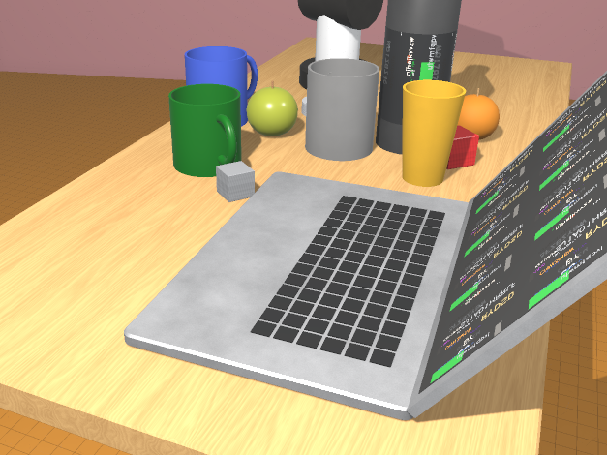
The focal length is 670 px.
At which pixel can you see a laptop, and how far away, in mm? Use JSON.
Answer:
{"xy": [421, 263], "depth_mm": 619}

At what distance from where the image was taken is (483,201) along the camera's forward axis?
679 millimetres

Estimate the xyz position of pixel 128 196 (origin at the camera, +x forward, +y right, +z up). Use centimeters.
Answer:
(75.3, -20.0, 3.6)

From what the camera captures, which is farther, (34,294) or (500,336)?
(34,294)

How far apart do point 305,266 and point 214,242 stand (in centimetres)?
9.7

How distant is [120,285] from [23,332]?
9.5 cm

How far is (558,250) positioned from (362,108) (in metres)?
0.445

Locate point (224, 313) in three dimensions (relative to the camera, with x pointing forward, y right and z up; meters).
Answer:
(0.542, -0.065, -0.070)

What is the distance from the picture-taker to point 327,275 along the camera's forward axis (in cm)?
59.5

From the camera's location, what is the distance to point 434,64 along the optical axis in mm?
827

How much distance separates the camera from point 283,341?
513 millimetres

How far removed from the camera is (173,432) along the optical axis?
1.450 feet

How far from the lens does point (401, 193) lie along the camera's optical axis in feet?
2.467

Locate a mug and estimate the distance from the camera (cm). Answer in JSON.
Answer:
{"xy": [341, 108], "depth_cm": 82.6}

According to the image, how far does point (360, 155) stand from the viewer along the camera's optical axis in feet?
2.837

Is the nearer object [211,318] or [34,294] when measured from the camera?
[211,318]

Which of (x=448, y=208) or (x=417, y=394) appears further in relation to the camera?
(x=448, y=208)

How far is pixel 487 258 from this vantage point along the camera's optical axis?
0.537 m

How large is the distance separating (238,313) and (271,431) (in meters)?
0.121

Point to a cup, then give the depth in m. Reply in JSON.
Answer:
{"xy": [429, 129], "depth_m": 0.756}
